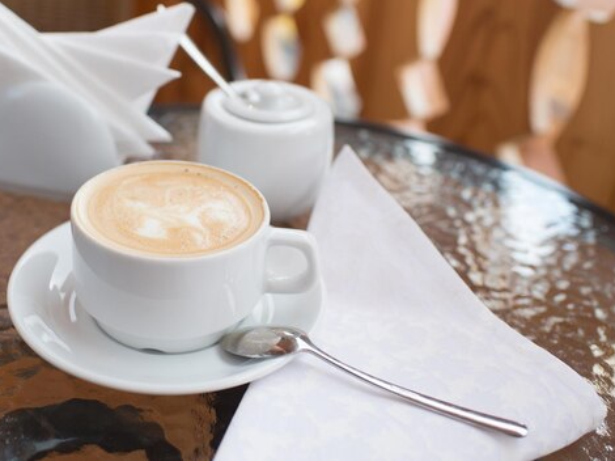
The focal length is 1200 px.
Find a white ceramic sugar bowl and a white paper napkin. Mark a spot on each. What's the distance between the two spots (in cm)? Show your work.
White ceramic sugar bowl: at (271, 142), depth ≈ 68.1 cm
White paper napkin: at (39, 84), depth ≈ 68.4 cm
Difference across the image ≈ 13.6 cm
Depth difference = 68.4 − 68.1 = 0.3 cm
Total distance = √(difference across the image² + depth difference²) = √(13.6² + 0.3²) = 13.6 cm
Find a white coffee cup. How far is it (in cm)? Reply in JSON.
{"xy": [175, 279], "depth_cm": 55.4}
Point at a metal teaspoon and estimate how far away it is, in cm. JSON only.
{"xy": [301, 342], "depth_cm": 58.0}
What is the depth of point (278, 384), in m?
0.565
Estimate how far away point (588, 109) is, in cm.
90.2
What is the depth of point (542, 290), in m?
0.677
